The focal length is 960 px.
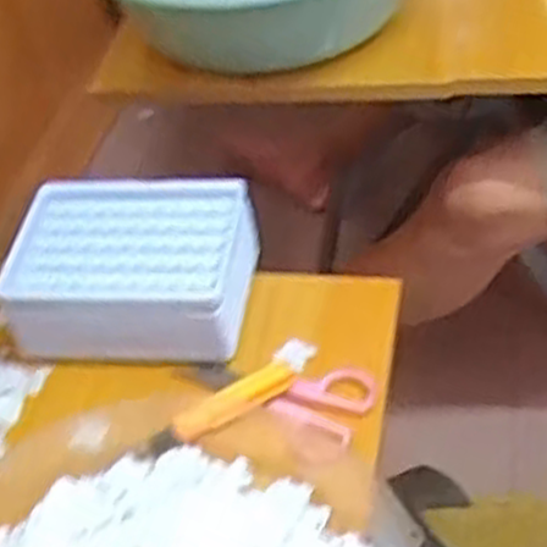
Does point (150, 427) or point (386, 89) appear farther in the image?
point (386, 89)

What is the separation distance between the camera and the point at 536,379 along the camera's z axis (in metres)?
1.174

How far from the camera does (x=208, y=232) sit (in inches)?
22.03

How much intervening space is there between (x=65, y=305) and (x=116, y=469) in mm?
97

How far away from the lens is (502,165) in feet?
2.720

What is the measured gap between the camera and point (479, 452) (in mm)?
1032

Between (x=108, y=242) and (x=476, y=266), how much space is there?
0.441 metres

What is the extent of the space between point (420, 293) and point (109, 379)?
45.4 centimetres

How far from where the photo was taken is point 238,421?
51.0cm

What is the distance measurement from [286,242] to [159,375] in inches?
35.75

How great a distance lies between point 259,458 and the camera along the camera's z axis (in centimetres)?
50.2

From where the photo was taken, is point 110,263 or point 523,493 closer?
point 110,263

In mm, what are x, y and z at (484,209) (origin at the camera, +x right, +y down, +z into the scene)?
(187, -57, 847)

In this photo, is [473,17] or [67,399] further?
[473,17]

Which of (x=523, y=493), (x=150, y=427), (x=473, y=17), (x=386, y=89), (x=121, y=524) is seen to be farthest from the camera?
(x=523, y=493)

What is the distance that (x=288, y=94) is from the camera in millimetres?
753

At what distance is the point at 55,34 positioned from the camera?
1.258m

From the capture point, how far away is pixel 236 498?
471 mm

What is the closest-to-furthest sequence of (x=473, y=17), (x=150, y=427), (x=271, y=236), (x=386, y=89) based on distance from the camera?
(x=150, y=427) < (x=386, y=89) < (x=473, y=17) < (x=271, y=236)

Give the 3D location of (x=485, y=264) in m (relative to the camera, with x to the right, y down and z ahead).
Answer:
(0.198, -0.009, 0.893)

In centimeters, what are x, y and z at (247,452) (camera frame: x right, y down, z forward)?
(-1.4, 9.4, 50.4)

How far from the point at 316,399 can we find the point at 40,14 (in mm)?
879

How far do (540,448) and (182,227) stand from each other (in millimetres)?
627
